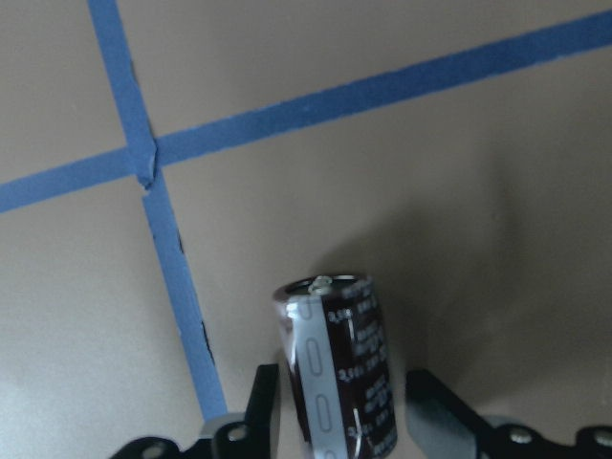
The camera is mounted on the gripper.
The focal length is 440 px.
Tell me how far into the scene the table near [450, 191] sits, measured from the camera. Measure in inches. 5.4 in
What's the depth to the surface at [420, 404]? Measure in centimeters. 13.6 cm
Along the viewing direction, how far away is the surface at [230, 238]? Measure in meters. 0.151 m
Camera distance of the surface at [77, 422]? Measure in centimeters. 16.8 cm
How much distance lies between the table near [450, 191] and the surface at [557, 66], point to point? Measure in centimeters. 4.7 cm
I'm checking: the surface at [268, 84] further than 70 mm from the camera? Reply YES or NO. YES
